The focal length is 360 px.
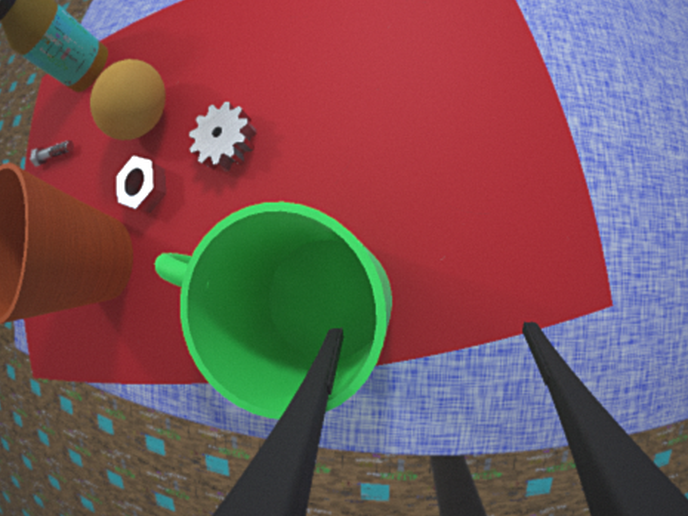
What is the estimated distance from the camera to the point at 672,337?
0.543ft

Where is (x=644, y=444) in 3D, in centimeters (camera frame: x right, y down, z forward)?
(108.2, 75.0, 88.2)

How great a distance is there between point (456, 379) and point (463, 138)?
14.2cm

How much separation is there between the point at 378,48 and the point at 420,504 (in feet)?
4.225

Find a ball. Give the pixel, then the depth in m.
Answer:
[127, 99], 0.184 m

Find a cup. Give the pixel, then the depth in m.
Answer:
(55, 249), 0.147 m

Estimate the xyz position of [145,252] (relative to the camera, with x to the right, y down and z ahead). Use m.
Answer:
(-0.138, -0.001, 0.224)

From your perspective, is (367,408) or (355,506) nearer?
(367,408)

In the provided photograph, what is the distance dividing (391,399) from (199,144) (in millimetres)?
191

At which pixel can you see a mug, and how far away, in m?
[278,303], 0.203 m

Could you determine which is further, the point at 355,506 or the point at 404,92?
the point at 355,506

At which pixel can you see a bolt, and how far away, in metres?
(45,155), 0.239 metres

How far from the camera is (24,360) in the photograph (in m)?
1.321

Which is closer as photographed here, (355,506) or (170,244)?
(170,244)

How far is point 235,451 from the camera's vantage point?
1.114 meters

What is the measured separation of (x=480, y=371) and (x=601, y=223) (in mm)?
118

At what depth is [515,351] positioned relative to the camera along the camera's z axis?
0.605 ft

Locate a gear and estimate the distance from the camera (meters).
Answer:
(227, 142), 0.201 meters

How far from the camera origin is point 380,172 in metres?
0.203

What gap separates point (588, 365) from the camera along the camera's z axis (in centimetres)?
17.6

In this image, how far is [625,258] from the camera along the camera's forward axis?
176mm

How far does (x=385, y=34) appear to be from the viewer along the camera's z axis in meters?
0.208

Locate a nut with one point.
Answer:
(133, 181)
